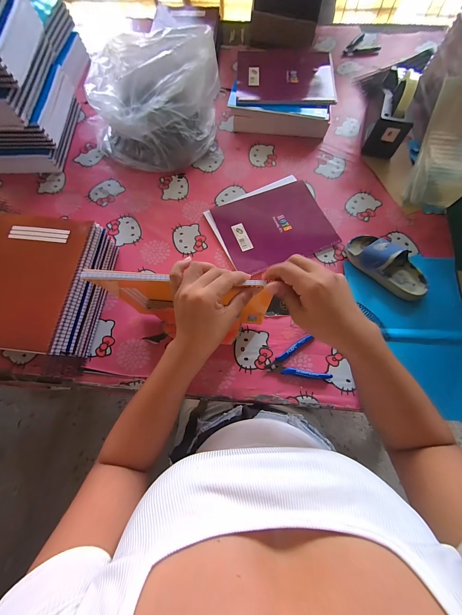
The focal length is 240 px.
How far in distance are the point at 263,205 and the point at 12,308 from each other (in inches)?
21.72

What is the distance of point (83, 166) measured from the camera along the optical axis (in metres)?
0.64

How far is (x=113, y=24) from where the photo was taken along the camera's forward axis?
1.31m

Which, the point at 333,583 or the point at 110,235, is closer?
the point at 333,583

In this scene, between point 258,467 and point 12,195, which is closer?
point 258,467

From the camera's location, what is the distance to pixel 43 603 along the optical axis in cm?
14.9

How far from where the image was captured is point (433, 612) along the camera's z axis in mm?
130

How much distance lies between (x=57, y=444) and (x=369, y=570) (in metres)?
1.59

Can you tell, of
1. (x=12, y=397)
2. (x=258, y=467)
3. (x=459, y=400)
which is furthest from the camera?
(x=12, y=397)

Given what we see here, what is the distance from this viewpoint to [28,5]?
1.587 feet

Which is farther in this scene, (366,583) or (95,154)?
(95,154)

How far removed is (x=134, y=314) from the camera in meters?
0.49

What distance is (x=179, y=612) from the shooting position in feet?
0.44

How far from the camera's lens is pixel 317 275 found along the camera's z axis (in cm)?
24.8

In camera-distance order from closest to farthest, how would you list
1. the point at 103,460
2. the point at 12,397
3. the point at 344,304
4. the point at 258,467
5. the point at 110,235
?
the point at 258,467
the point at 344,304
the point at 103,460
the point at 110,235
the point at 12,397

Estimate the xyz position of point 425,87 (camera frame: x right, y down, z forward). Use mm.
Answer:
(507, -574, 620)

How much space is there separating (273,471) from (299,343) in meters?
0.28

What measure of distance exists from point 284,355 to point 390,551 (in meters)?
0.31

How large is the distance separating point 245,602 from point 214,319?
0.673 feet

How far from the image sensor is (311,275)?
24.7 centimetres

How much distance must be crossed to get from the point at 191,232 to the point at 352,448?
4.180 ft

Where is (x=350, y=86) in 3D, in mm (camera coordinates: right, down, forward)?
(364, -673, 724)

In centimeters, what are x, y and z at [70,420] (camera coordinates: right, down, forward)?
(-86.4, 60.8, 128.2)
